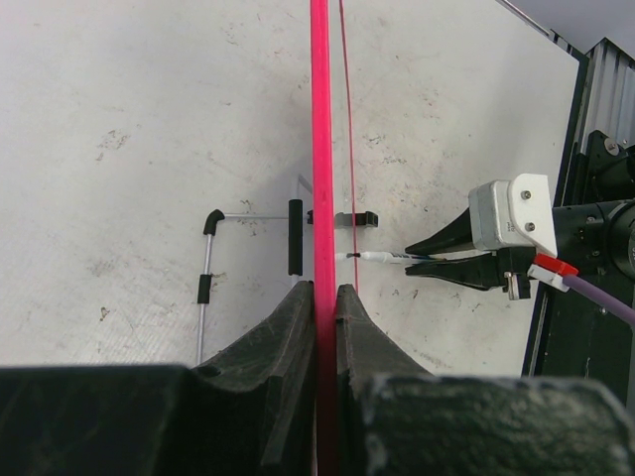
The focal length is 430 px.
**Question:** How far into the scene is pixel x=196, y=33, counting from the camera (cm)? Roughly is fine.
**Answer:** 47 cm, roughly.

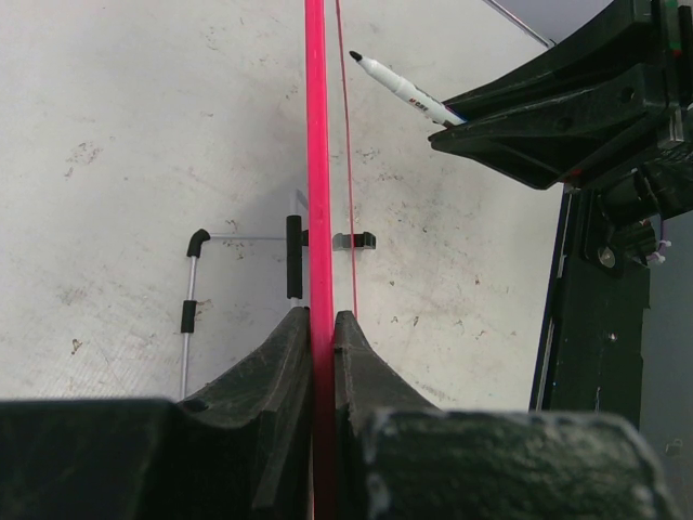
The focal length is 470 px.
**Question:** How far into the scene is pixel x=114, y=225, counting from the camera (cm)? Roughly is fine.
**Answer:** 38 cm, roughly.

